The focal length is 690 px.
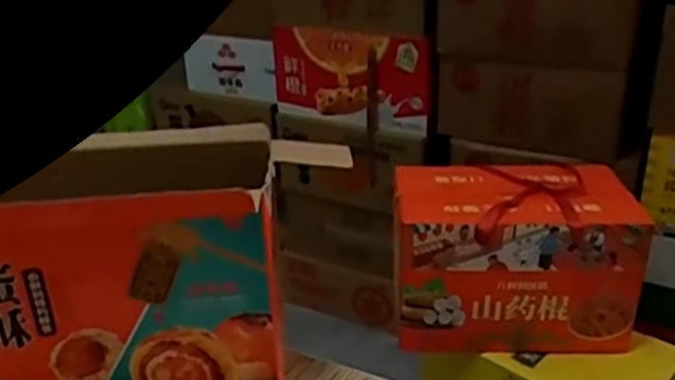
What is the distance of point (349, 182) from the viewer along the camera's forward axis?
1.950m

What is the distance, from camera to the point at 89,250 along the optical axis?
0.714m

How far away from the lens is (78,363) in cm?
64.7

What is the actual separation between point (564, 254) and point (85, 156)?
2.613 ft

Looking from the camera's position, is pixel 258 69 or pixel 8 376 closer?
pixel 8 376

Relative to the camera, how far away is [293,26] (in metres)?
1.898

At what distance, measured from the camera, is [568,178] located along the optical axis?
1326 millimetres

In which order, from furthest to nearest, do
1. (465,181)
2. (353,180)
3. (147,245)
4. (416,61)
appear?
(353,180)
(416,61)
(465,181)
(147,245)

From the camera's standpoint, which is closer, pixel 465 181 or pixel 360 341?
pixel 465 181

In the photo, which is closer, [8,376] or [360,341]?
[8,376]

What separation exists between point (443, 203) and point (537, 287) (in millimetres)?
218

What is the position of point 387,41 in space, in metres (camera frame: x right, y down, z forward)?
(0.129, -0.384, 1.772)

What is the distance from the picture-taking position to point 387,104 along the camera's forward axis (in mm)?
1823

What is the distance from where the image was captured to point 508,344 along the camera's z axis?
1.230 meters

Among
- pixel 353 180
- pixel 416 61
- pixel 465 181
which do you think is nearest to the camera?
pixel 465 181

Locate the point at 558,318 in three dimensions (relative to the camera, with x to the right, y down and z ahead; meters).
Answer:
(0.392, 0.229, 1.219)

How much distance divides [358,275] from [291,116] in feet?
1.694

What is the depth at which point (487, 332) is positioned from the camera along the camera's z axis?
48.15 inches

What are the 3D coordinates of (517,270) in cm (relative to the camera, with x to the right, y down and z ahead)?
(31.0, 13.8, 118.3)

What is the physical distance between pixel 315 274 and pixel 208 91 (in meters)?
0.661

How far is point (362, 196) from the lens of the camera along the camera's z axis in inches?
76.31

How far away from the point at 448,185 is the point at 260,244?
2.544ft

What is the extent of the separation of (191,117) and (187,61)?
0.181 metres
